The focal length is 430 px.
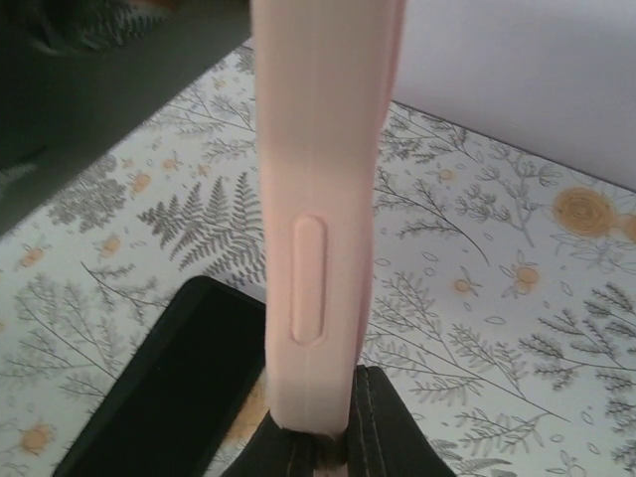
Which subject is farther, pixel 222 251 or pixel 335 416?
pixel 222 251

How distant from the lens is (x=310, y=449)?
69 mm

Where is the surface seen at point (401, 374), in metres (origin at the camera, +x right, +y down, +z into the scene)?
(0.050, 0.080, 0.251)

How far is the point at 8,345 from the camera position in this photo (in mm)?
294

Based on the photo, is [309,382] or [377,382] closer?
[309,382]

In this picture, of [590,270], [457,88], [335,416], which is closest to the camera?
[335,416]

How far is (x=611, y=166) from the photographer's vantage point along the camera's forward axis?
294 mm

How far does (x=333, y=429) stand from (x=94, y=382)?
0.260 meters

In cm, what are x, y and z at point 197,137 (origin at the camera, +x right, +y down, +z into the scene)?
(-10.3, -8.6, 36.7)

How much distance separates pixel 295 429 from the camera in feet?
0.218

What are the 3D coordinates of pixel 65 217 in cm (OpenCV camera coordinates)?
(-20.1, -1.7, 34.3)

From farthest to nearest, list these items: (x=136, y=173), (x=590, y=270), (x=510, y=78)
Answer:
(x=136, y=173)
(x=510, y=78)
(x=590, y=270)

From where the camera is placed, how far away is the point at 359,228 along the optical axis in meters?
0.049

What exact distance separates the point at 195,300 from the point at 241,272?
0.122ft

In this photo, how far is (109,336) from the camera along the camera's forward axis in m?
0.287

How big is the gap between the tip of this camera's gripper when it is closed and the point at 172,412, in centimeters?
18.9

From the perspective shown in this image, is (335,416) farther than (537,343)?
No

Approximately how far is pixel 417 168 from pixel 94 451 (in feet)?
0.914

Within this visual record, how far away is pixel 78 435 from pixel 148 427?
0.042 metres

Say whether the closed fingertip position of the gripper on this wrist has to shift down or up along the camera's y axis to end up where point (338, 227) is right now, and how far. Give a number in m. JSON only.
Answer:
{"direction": "up", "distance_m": 0.036}

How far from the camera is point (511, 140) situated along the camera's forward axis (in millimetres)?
330

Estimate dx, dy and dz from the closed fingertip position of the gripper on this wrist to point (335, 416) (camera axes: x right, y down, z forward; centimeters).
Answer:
(-0.2, -0.8, -3.1)

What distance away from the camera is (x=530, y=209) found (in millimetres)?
293

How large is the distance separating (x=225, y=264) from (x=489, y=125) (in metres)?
0.230

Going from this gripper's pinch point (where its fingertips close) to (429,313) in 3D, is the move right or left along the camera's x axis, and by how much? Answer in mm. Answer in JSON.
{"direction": "right", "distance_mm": 66}

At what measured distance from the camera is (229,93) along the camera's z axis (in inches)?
15.31

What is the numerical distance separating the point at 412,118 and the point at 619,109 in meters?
0.142
